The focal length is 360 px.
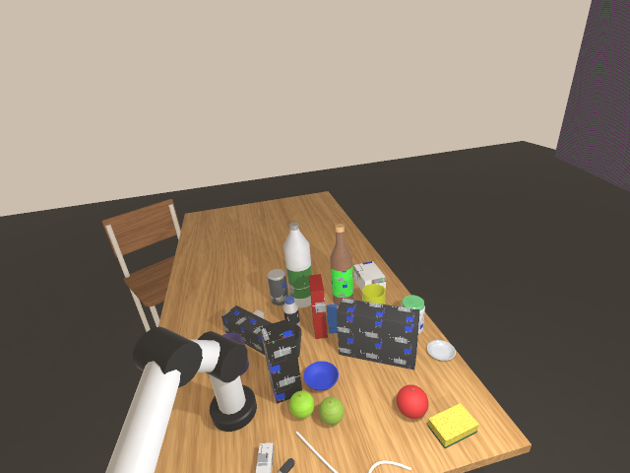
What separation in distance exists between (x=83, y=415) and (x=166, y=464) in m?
1.473

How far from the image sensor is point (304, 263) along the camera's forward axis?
1193 millimetres

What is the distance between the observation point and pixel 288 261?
3.914 feet

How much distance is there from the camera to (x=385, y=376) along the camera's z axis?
979mm

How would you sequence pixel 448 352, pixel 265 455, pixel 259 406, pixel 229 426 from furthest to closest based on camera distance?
pixel 448 352
pixel 259 406
pixel 229 426
pixel 265 455

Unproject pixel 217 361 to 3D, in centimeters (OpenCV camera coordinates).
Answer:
(-21.3, 27.1, 77.4)

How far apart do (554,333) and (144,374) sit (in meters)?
2.346

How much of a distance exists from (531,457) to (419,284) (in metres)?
1.308

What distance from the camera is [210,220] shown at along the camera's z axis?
2.025 metres

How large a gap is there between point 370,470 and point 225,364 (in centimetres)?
38.5

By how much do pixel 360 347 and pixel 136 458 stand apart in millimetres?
629

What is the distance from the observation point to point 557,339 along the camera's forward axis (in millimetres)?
2110

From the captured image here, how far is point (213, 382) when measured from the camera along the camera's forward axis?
0.833 metres

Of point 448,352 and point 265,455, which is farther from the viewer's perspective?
point 448,352

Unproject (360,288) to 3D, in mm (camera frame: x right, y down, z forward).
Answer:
(172, 194, 1331)

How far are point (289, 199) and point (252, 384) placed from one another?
1.385 metres

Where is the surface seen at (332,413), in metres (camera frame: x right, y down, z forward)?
(0.041, 0.417, 0.838)

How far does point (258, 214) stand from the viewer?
6.718ft

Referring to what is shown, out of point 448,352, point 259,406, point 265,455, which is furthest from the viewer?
point 448,352

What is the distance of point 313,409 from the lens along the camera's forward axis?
880 mm

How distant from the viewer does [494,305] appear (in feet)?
7.917

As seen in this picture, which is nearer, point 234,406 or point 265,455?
point 265,455

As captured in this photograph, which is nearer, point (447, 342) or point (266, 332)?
point (266, 332)
